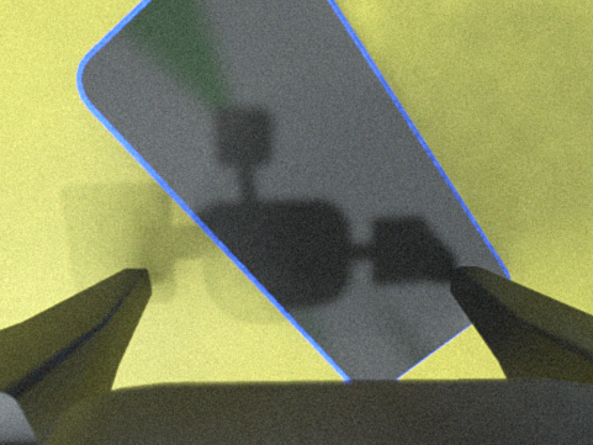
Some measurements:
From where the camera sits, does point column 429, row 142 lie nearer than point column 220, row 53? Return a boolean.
False
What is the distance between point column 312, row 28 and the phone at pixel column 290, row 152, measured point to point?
Approx. 33mm.
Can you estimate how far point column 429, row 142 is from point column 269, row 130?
Approx. 54mm.
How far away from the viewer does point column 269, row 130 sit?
Approx. 94mm.
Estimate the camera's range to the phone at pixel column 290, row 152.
Approx. 96mm.
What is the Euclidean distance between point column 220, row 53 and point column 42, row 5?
Approx. 50mm.
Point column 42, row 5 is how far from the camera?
Approx. 85mm.
